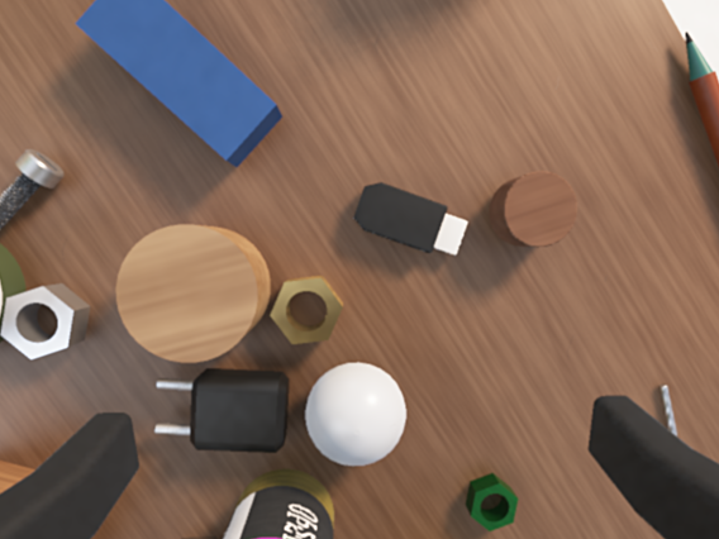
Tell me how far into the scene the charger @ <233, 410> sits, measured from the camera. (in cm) About 19 cm from the camera.
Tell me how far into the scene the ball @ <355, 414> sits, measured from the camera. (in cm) About 18 cm from the camera.
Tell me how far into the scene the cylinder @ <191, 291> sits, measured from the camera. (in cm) About 18 cm from the camera.
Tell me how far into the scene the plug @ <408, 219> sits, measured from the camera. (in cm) About 20 cm from the camera.
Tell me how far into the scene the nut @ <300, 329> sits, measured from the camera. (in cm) About 20 cm from the camera.
